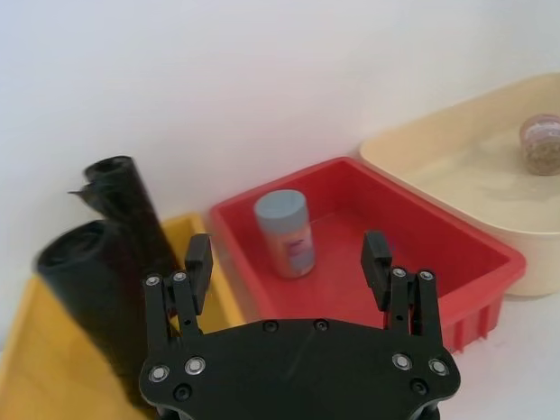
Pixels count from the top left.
(1) i need the depth for the point at <327, 124>
I need it in cm.
Solution: 40.6
(2) When you look at this picture and think about how far things are from the camera, which would you say is nearer, the garbage bag at <87, 297> or the point at <32, 12>?
Solution: garbage bag at <87, 297>
(3) How much depth separates the point at <86, 279> from the point at <96, 185> (cm)?
Solution: 9.0
(4) What depth does the camera see the point at <322, 229> at (cm)?
Solution: 42.1
